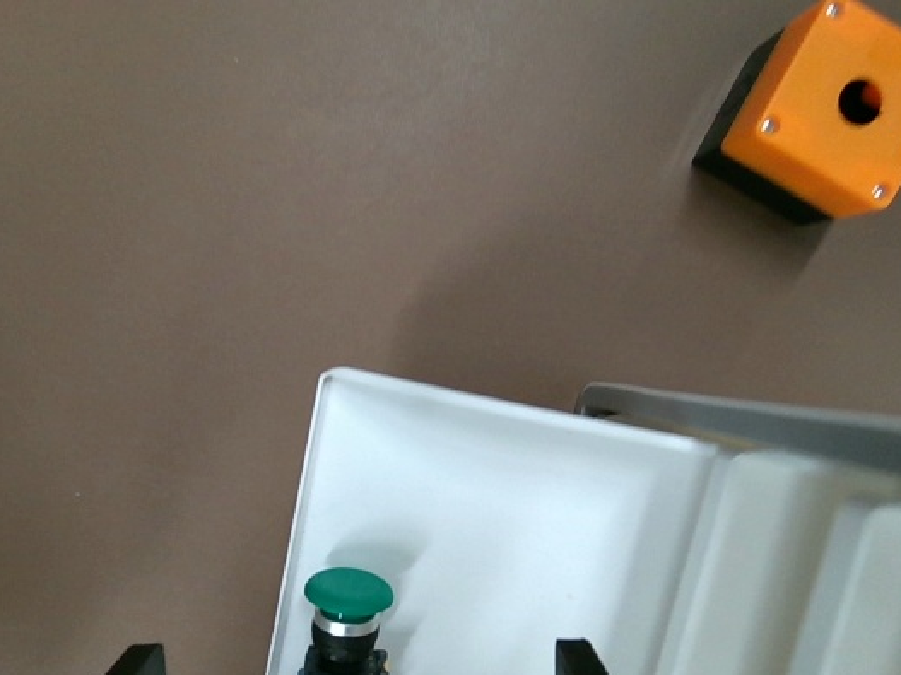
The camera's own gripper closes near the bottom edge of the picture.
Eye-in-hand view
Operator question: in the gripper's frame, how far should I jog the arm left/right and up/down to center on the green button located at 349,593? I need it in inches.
0.4 inches left, 1.2 inches down
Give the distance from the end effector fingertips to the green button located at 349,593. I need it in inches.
~4.6 inches
